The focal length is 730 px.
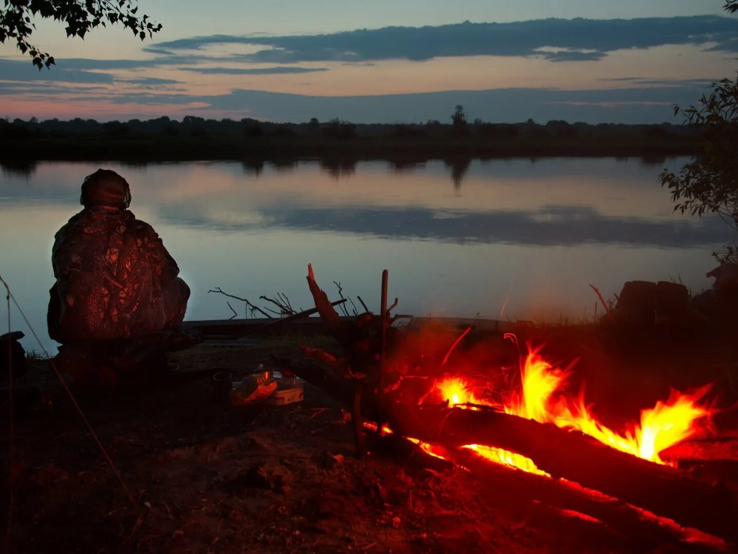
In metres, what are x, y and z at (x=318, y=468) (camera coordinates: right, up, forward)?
(-0.30, -1.12, 4.28)

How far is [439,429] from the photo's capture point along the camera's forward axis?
12.8 ft

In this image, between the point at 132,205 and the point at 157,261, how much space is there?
21775 millimetres

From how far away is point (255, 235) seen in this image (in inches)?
802

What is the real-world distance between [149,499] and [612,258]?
14789 millimetres

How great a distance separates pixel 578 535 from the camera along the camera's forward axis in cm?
352

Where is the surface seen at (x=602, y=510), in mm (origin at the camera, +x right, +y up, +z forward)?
(1070, -1068, 3325)

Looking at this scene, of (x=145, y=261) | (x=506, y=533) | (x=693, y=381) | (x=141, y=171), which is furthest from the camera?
(x=141, y=171)

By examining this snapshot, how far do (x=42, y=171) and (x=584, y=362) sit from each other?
44993 millimetres

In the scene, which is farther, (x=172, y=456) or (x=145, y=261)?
(x=145, y=261)

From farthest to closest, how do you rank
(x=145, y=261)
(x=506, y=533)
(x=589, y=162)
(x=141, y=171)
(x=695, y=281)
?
1. (x=589, y=162)
2. (x=141, y=171)
3. (x=695, y=281)
4. (x=145, y=261)
5. (x=506, y=533)

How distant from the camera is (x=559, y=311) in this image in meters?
10.9

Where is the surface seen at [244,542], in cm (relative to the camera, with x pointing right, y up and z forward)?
(-59, -125, 344)

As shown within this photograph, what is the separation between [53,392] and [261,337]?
312cm

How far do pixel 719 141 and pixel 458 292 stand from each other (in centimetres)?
553

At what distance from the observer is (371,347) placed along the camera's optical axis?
444 cm

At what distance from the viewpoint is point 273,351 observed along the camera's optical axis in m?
7.39

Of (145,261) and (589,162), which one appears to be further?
(589,162)

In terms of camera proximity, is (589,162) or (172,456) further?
(589,162)

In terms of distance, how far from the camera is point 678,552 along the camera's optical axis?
3.13 metres

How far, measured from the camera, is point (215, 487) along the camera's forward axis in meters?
4.02

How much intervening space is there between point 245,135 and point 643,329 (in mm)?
59811

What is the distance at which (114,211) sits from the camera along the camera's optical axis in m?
6.17
